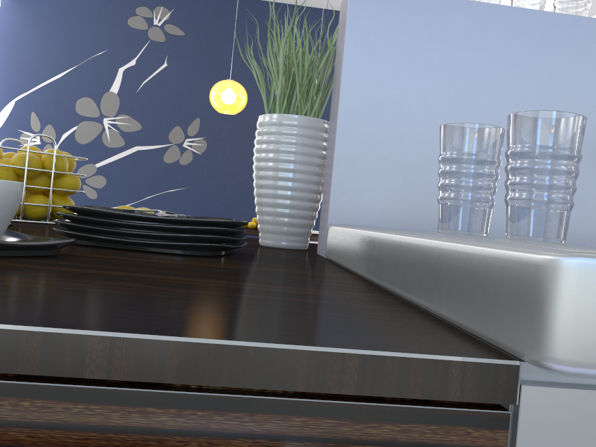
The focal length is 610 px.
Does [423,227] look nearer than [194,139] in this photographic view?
Yes

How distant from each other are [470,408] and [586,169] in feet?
2.83

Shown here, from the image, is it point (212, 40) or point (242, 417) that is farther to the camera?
point (212, 40)

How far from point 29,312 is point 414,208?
0.77 meters

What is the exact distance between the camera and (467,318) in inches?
13.8

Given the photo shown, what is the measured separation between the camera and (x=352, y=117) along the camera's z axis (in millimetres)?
983

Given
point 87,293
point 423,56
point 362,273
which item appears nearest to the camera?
point 87,293

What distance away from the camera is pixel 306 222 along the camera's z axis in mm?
1138

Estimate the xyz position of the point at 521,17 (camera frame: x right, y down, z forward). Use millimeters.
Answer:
(375, -345, 1006)

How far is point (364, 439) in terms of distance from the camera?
0.28m

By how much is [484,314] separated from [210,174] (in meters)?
7.08

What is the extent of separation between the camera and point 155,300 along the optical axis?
0.37 metres

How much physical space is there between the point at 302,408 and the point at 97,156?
7.33m

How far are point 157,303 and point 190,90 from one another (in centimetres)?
718

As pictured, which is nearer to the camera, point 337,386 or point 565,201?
point 337,386

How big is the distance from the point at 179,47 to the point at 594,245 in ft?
22.4

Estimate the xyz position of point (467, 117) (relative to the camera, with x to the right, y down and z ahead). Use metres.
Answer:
(0.28, -0.18, 1.00)

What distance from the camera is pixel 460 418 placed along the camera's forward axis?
280 millimetres

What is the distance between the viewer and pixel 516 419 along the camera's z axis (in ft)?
0.93

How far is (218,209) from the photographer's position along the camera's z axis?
7.30 metres

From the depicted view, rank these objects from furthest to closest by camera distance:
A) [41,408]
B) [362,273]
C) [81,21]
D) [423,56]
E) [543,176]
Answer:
[81,21] → [423,56] → [362,273] → [543,176] → [41,408]

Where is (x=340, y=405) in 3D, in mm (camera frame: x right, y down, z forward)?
(19, 82, 275)

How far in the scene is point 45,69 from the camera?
7.10 metres
